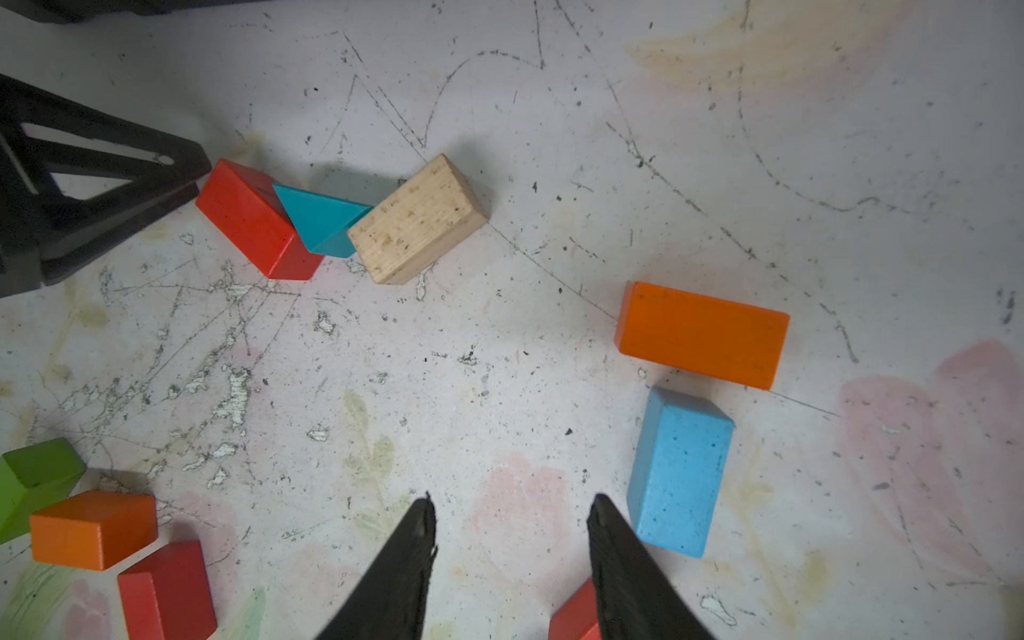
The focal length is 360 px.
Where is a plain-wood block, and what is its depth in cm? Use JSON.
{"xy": [428, 216], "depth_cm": 16.7}
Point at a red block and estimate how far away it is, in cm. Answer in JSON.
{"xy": [240, 203], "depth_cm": 18.6}
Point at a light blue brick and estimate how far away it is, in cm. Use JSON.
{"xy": [325, 216], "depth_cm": 17.7}
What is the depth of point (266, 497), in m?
0.228
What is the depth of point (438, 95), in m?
0.194
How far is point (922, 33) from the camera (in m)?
0.151
